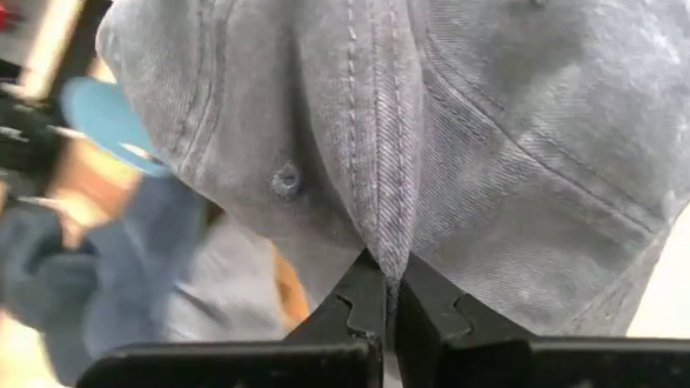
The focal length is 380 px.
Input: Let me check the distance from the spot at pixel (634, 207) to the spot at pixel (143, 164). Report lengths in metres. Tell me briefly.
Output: Roughly 0.328 m in a straight line.
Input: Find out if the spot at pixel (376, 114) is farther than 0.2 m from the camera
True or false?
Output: False.
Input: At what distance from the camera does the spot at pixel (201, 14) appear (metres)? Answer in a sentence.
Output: The camera is 0.108 m from the spot at pixel (201, 14).
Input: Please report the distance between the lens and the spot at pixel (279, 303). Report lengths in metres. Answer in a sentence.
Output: Its depth is about 0.315 m.
